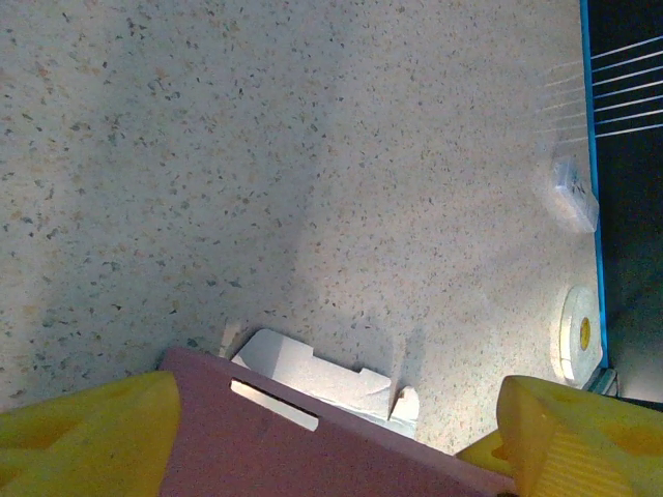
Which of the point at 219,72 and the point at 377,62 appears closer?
the point at 219,72

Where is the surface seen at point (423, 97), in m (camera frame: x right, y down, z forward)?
(0.064, -0.105, 0.282)

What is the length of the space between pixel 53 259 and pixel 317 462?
0.111 metres

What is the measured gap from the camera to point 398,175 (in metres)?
0.263

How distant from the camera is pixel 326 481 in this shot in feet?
0.318

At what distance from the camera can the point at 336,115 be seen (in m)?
0.226

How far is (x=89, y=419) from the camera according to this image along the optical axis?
0.224ft

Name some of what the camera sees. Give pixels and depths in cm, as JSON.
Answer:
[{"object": "pink slotted panel", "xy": [311, 445], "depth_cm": 10.3}]

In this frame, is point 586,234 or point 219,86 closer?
point 219,86

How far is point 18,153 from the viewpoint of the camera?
13.0cm

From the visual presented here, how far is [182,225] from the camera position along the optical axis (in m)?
0.167

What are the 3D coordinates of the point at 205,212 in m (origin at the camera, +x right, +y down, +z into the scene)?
(-0.054, -0.015, 0.174)

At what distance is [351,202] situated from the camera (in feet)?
0.768

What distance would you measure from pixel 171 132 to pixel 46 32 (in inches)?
1.95

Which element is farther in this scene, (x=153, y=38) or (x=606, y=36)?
(x=606, y=36)

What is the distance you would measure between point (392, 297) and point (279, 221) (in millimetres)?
99

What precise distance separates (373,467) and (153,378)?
5.3 cm

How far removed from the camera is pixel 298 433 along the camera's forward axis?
0.106m
